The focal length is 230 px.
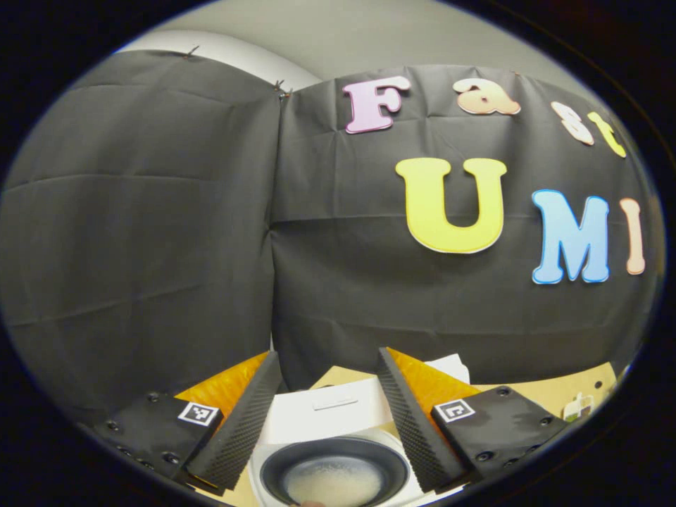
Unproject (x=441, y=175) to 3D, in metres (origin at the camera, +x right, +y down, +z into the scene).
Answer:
(0.312, -0.262, 0.584)

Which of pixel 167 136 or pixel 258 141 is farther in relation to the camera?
pixel 258 141

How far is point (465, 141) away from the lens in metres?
0.538

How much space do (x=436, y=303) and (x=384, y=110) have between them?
30.82 inches

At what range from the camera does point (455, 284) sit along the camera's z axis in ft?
1.902

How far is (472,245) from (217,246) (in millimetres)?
796

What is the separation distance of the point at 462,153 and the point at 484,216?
0.231 meters

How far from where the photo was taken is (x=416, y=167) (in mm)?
623

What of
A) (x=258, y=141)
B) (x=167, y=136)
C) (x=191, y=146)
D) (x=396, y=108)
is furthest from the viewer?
(x=258, y=141)

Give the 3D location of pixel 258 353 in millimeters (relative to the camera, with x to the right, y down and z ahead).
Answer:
(-330, 475, 815)

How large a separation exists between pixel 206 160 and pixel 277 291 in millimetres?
652

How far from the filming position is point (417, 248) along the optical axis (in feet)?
2.079

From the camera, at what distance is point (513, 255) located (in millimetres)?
492

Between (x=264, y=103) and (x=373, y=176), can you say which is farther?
(x=264, y=103)

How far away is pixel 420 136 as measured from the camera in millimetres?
614

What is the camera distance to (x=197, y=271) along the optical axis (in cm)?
62.1

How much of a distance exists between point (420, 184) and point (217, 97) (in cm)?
87.3

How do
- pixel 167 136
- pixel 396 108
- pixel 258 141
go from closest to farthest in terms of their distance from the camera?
pixel 167 136 < pixel 396 108 < pixel 258 141

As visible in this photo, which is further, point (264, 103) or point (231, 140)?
point (264, 103)

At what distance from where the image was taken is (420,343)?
62.4 cm

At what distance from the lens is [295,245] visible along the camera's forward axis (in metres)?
0.852

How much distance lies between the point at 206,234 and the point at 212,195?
0.509 feet

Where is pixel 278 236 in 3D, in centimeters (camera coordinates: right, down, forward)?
(-24.2, -7.7, 89.3)
